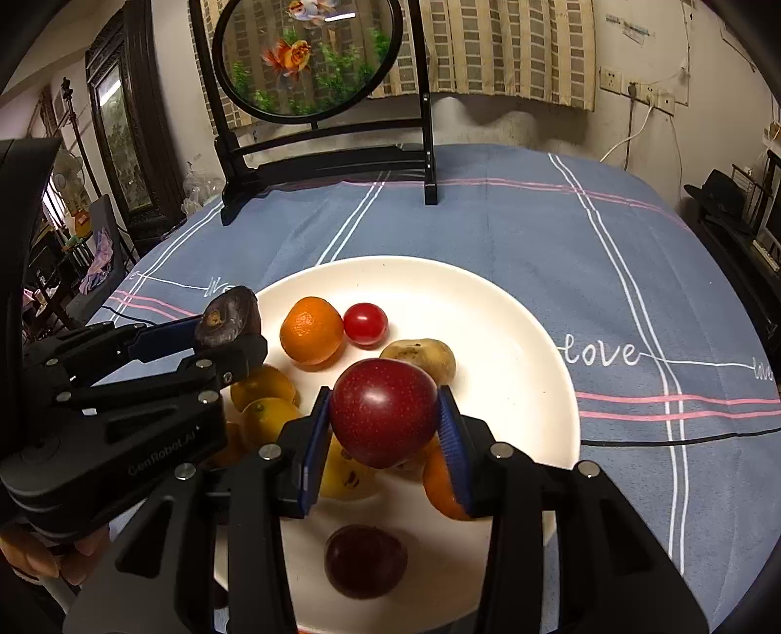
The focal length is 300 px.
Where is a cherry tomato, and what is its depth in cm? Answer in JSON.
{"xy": [365, 323], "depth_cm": 20.2}
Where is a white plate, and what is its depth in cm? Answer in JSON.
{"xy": [513, 312], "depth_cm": 18.7}
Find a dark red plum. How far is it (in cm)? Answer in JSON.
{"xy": [365, 561], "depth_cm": 9.2}
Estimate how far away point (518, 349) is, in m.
0.179
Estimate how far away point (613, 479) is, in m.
0.123
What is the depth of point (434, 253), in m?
0.295
